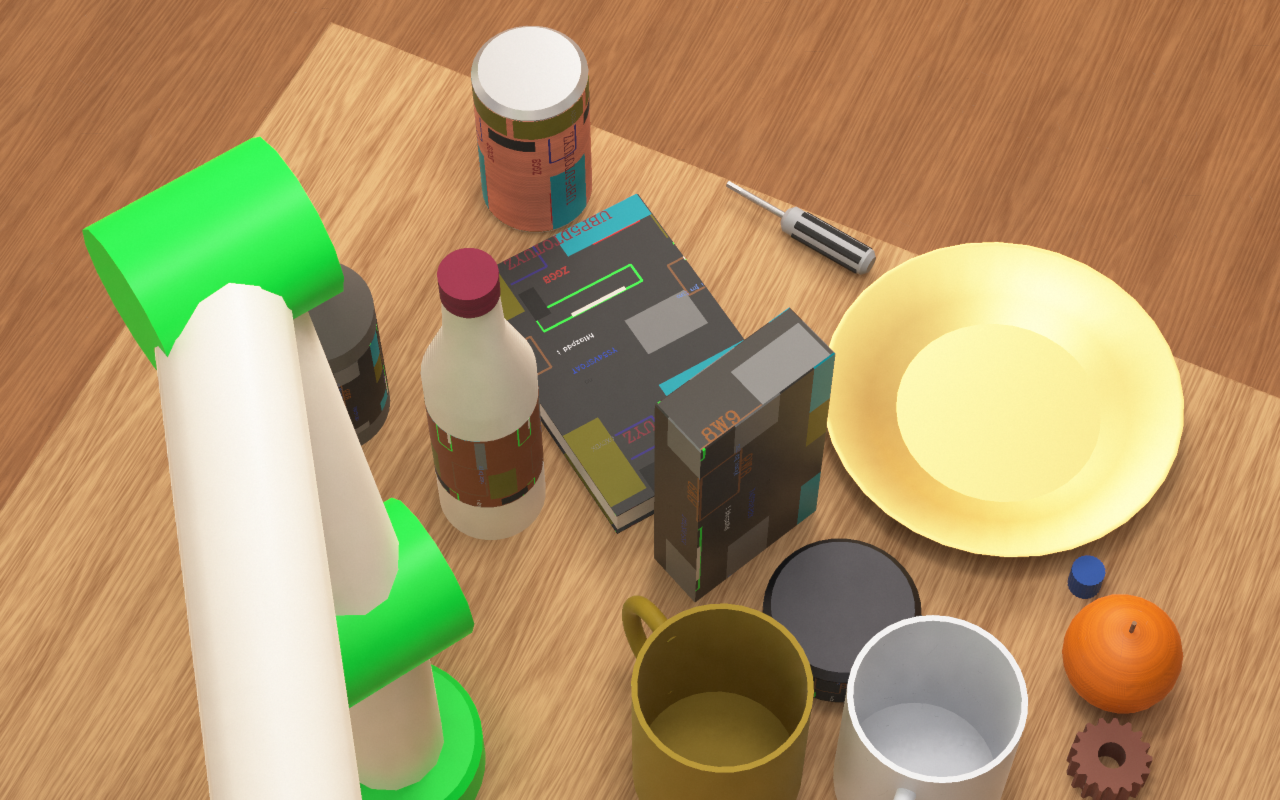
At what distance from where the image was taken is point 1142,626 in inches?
53.58

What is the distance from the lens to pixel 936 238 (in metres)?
2.283

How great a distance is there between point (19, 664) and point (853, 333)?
1.641ft

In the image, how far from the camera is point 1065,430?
147.9 cm

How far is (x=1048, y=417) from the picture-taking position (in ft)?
4.868

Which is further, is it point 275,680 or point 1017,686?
point 1017,686

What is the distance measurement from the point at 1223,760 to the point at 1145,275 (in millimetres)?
937

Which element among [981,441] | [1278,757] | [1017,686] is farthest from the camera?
[981,441]

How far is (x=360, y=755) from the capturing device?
4.278 feet

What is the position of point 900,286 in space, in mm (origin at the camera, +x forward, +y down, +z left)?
(1508, -66, -151)

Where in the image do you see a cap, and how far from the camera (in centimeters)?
(1086,577), 142.0 centimeters

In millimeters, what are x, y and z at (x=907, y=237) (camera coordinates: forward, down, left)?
(2284, -143, -235)

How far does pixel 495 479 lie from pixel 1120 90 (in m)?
1.146

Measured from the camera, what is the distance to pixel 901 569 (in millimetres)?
1404

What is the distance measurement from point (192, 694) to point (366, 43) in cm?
44.2

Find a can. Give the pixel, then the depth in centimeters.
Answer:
(838, 604), 139.3 centimeters

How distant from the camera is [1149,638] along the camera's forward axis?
4.457 ft

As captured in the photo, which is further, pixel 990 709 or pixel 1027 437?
pixel 1027 437

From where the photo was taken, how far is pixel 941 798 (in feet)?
4.207
